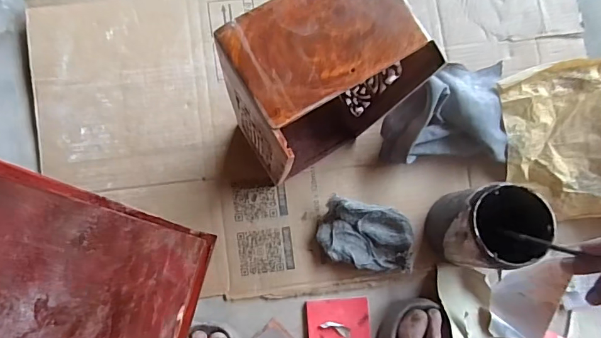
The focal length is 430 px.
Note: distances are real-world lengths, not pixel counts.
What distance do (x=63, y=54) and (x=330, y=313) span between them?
1.452ft

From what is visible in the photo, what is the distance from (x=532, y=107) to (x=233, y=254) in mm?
397

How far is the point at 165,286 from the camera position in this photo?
27.1cm

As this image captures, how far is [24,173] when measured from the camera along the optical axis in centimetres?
14.2

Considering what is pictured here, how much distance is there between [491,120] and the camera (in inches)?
20.29

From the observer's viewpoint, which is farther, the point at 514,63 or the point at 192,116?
the point at 514,63

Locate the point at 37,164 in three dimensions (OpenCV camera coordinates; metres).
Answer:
(-0.314, -0.006, 0.503)

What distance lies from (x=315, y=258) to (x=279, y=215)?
68 mm

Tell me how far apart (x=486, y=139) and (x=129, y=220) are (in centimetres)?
43.2

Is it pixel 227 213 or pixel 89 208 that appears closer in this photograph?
pixel 89 208

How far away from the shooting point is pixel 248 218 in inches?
20.27

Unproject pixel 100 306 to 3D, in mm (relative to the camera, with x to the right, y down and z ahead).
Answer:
(-96, 66, 201)

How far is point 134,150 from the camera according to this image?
1.670ft

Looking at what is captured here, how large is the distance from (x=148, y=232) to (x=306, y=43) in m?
0.149

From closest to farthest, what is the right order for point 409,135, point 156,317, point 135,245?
point 135,245 → point 156,317 → point 409,135

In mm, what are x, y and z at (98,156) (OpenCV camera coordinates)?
(-240, -15, 502)

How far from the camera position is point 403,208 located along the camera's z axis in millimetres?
534

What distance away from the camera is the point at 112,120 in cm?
50.8

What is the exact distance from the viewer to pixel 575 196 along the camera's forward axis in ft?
1.734

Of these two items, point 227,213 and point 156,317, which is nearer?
point 156,317

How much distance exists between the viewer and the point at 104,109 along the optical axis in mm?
508

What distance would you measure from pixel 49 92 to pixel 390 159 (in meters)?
0.412

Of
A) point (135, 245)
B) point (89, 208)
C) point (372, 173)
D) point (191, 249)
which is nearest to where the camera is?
point (89, 208)
